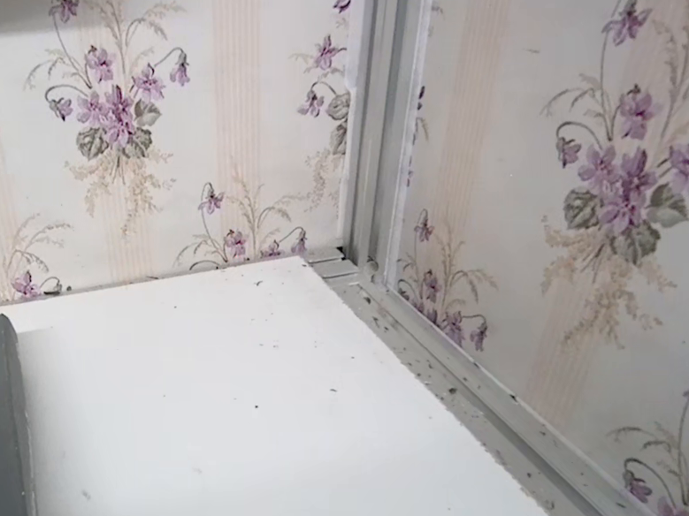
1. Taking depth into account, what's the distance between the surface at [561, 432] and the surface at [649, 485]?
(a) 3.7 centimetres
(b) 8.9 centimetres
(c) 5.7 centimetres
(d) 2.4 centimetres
c
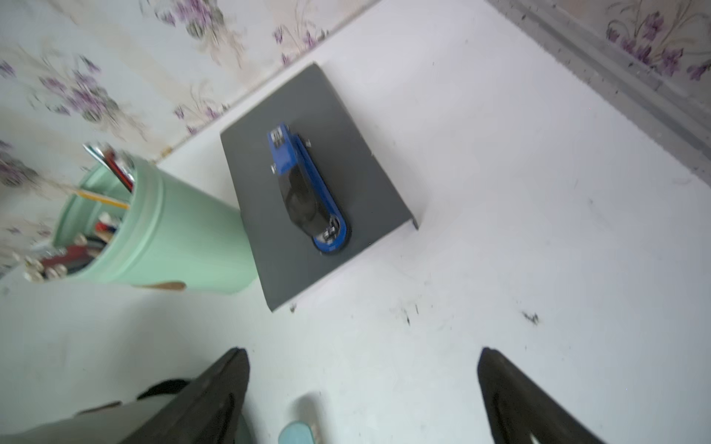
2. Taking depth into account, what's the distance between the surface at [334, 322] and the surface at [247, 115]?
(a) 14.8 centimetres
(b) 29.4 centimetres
b
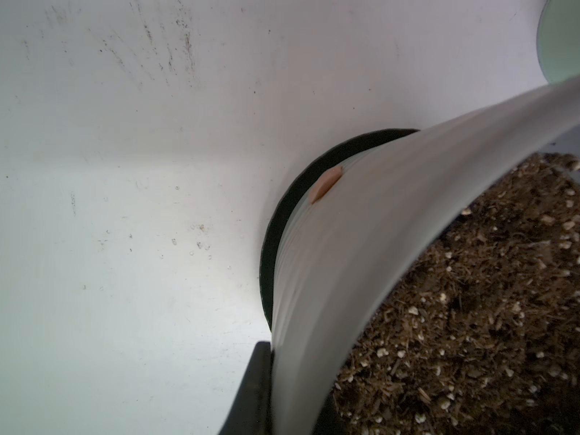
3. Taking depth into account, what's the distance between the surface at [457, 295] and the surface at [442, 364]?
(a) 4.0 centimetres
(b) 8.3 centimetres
a
